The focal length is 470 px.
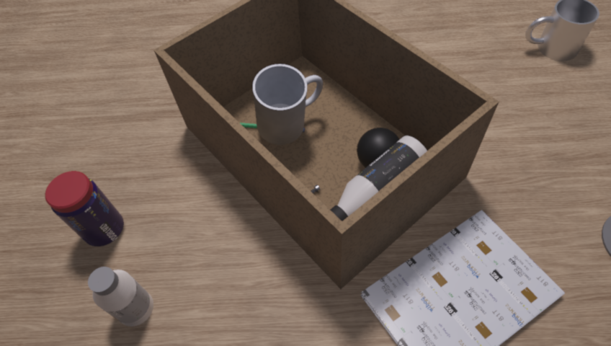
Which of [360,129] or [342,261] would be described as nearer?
[342,261]

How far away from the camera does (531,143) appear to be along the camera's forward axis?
2.404 feet

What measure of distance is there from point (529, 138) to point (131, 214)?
62.9 cm

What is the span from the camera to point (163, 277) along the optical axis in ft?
2.119

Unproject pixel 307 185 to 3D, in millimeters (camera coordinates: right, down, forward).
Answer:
(3, 19, 710)

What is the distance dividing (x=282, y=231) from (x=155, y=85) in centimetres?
38.3

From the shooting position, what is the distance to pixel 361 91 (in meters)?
0.777

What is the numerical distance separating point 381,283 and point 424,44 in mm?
476

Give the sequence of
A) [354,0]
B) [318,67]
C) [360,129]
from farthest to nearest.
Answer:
[354,0]
[318,67]
[360,129]

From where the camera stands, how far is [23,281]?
654mm

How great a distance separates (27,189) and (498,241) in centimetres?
71.4

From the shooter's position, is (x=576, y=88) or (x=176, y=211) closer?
(x=176, y=211)

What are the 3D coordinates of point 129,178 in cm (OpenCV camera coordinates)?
(-27.9, 0.9, 74.0)

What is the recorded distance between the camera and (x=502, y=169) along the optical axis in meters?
0.709

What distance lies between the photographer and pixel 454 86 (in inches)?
23.38

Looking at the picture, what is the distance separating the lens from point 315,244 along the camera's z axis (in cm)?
58.4

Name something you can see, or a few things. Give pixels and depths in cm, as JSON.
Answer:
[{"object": "mug", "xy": [563, 32], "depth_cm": 78.0}, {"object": "jar", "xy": [84, 208], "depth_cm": 59.7}, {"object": "bottle", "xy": [120, 295], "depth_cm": 54.7}]

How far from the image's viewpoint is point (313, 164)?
0.730 m
